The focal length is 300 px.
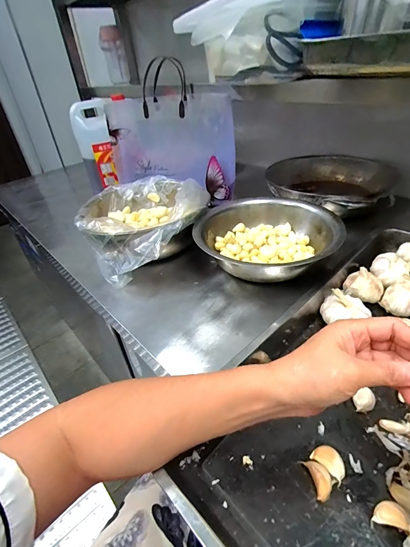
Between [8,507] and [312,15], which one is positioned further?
[312,15]

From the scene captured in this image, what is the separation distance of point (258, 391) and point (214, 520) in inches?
5.57

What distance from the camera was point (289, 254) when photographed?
0.61m

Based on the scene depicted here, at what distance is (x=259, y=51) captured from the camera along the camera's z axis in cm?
56.9

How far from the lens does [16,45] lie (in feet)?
5.33

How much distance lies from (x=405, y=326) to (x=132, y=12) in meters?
1.66

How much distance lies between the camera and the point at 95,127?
38.09 inches

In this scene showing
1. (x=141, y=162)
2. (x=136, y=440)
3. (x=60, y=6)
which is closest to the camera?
(x=136, y=440)

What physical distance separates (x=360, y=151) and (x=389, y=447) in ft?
3.87

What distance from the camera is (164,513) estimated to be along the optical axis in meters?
0.56

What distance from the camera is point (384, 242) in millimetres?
586

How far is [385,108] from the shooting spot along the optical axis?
1.10 m

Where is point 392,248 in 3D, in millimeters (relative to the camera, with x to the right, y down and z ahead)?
(367, -49, 582)

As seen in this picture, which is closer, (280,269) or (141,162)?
(280,269)

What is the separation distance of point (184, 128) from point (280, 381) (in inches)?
30.22

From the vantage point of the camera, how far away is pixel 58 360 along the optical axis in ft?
5.42

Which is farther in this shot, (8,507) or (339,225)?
(339,225)

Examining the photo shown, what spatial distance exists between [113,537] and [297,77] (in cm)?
91.7

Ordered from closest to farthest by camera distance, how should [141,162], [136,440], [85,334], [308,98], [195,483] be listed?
[136,440] → [195,483] → [141,162] → [308,98] → [85,334]

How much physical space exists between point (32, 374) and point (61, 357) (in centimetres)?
16.1

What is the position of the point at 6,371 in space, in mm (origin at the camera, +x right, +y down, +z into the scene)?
(-1124, 551, 1678)

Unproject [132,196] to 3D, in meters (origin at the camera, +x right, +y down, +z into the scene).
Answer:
(-0.188, -0.198, 0.765)

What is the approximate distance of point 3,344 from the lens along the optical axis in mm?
1932
